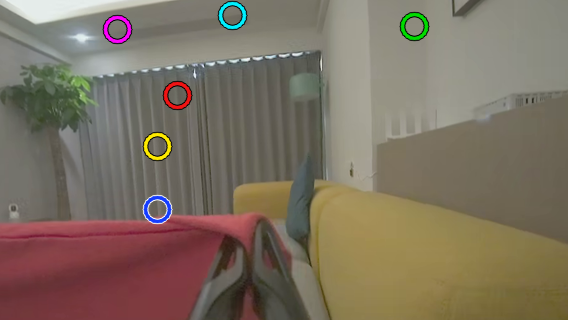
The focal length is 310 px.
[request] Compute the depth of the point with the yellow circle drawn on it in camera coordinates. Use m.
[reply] approximately 3.68 m
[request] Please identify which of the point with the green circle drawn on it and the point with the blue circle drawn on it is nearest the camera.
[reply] the point with the green circle drawn on it
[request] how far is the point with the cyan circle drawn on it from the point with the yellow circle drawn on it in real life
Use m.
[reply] approximately 1.68 m
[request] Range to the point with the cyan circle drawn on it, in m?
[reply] approximately 3.35 m
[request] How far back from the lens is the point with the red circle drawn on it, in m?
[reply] approximately 3.70 m
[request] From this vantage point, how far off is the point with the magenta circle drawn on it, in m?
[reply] approximately 3.35 m
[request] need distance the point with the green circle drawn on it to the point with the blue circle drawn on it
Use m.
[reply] approximately 3.16 m
